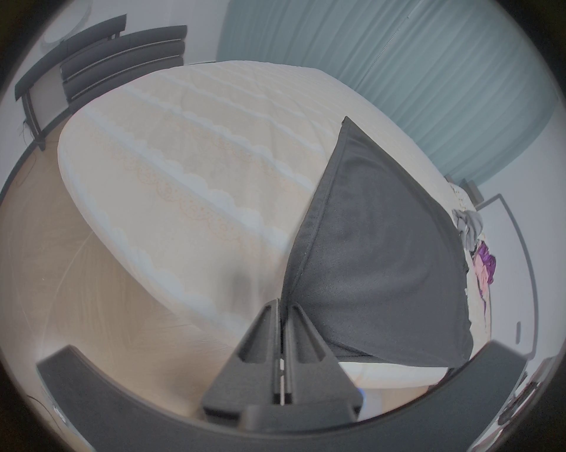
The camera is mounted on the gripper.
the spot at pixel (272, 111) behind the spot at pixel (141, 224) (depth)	120 millimeters
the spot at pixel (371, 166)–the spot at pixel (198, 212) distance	264 millimeters
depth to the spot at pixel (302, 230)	134 millimeters
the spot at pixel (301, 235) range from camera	130 millimeters
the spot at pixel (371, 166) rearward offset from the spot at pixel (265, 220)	99 millimeters
